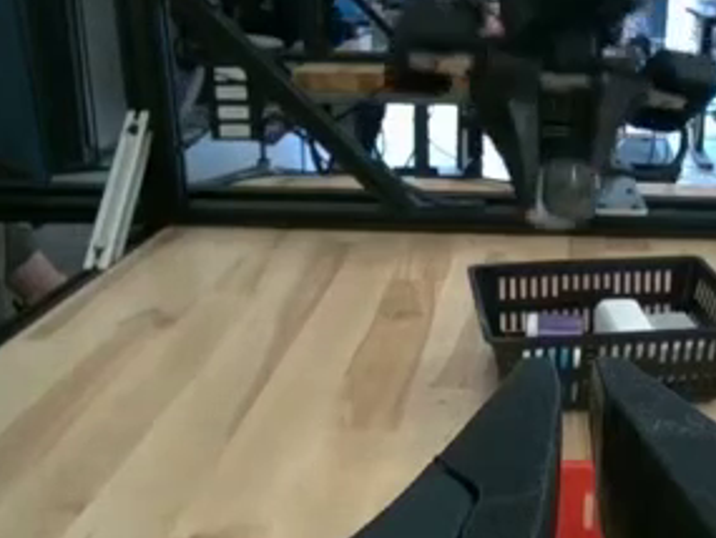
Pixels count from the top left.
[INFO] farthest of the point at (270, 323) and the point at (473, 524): The point at (270, 323).
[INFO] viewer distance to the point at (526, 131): 417 mm.
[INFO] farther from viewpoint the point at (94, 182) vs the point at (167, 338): The point at (94, 182).
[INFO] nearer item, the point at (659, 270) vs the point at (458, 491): The point at (458, 491).
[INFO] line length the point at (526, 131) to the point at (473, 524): 374 mm.
